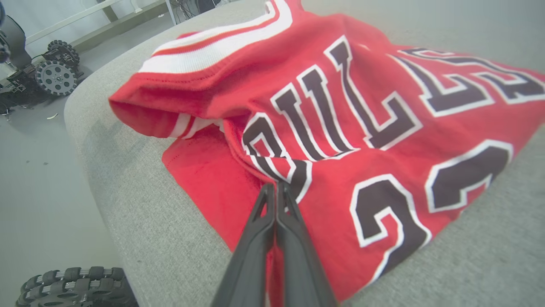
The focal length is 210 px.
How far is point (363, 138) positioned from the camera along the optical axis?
0.410 ft

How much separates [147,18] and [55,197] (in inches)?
75.24

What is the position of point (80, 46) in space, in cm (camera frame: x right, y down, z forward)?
(-162.9, -104.8, 169.2)

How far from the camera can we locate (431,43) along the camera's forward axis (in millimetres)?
196

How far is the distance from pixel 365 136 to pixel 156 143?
0.596 ft

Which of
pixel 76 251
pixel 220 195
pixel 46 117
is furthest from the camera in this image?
pixel 46 117

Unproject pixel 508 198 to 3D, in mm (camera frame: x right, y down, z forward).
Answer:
(118, 14, 100)

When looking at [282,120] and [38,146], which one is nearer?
[282,120]

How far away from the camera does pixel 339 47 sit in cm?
12.4

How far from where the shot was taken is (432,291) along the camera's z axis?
0.09 m

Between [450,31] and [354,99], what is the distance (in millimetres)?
185

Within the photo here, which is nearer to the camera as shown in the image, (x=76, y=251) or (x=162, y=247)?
(x=162, y=247)

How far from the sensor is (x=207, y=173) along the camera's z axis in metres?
0.16

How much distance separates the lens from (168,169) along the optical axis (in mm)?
170

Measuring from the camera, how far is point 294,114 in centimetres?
12.2

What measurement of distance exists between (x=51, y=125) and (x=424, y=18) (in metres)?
1.63

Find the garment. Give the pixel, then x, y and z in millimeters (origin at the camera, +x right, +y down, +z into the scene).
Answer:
(340, 106), at (41, -39, 127)

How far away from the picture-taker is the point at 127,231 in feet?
0.49
